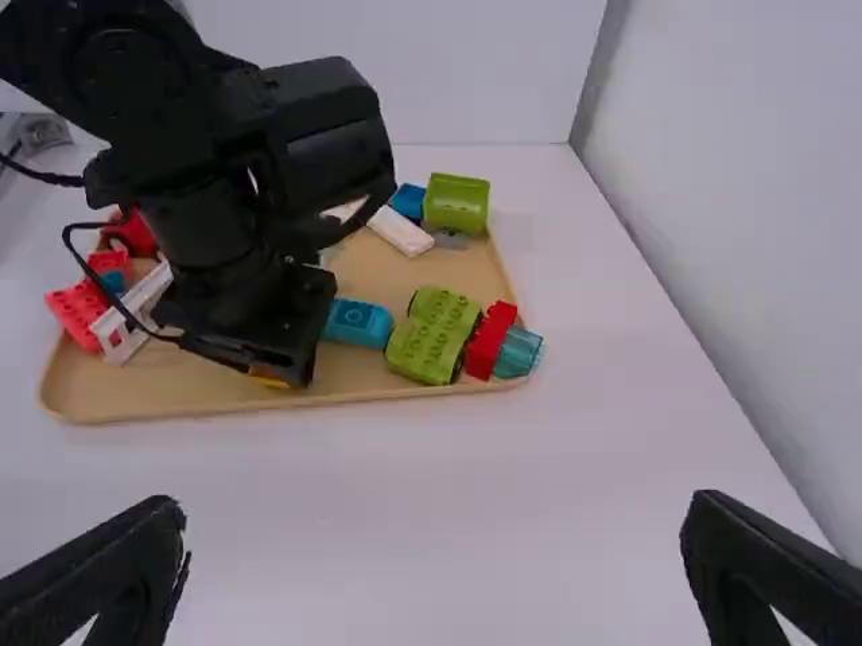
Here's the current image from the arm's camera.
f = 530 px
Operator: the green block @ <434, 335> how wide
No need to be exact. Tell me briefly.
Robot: 59 millimeters or so.
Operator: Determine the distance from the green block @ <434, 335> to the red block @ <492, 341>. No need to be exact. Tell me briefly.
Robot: Estimated: 48 millimeters.
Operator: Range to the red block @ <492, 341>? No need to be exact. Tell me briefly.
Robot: Its depth is about 424 millimeters.
